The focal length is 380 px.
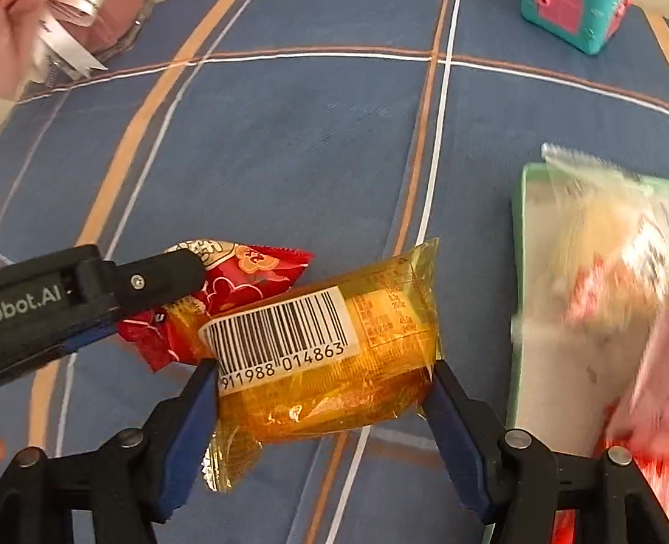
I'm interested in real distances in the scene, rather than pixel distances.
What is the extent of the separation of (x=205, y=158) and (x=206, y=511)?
0.709 ft

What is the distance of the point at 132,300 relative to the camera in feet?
0.298

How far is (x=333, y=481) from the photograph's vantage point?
0.511 feet

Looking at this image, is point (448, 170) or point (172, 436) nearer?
point (172, 436)

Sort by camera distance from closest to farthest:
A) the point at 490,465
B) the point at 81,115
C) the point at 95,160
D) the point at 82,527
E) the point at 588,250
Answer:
the point at 490,465 → the point at 588,250 → the point at 82,527 → the point at 95,160 → the point at 81,115

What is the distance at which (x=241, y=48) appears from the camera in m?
0.261

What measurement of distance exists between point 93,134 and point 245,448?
0.319 m

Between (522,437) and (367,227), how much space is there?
0.135m

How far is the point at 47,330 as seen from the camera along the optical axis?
0.192 feet

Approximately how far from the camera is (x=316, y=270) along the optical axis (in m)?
0.189

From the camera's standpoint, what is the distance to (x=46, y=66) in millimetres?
267

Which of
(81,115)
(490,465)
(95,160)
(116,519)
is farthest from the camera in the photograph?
(81,115)

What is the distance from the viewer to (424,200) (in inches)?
7.36

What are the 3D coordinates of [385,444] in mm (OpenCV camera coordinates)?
(24, 79, 156)

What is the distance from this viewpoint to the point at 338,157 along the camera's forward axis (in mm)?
206

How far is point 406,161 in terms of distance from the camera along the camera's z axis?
19.6 cm

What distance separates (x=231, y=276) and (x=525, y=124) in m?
0.179

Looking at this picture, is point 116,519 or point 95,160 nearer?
point 116,519

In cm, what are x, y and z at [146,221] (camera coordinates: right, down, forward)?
(-12.6, -3.4, 22.7)

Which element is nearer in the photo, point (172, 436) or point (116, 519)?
point (116, 519)

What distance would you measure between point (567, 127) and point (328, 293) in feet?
0.587

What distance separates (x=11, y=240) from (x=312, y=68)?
33.3 centimetres

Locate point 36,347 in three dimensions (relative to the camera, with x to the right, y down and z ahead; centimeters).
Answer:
(-5.8, 1.5, 5.5)
